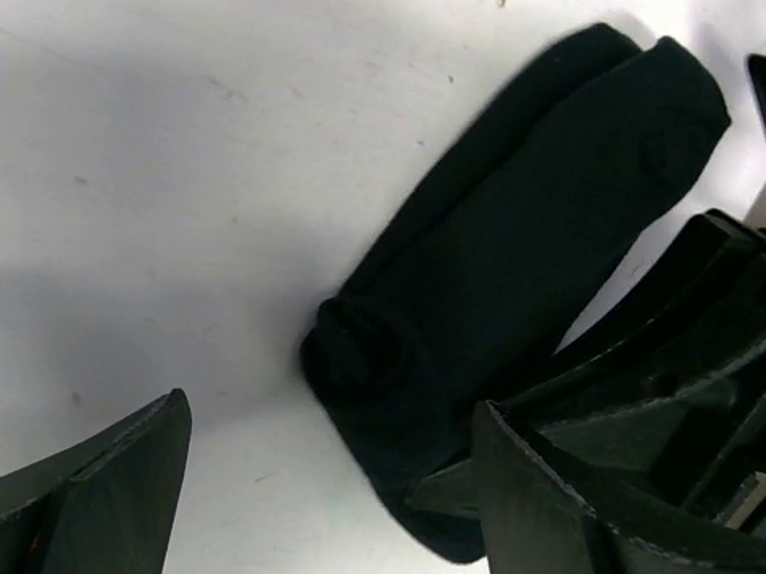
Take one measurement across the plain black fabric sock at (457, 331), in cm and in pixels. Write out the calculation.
Actual size ~ 13.8 cm
Edges: (372, 481), (605, 74)
Size in the image = sqrt((605 - 372)**2 + (481 - 74)**2) = 469 px
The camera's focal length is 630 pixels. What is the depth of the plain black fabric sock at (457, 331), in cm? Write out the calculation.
Depth = focal length * actual size / size in the image = 630 * 13.8 / 469 = 18.5 cm
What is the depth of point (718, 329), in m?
0.17
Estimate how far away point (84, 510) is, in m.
0.09
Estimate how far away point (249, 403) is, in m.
0.17
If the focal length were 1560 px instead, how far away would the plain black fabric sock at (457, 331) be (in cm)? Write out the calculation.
Depth = focal length * actual size / size in the image = 1560 * 13.8 / 469 = 45.9 cm
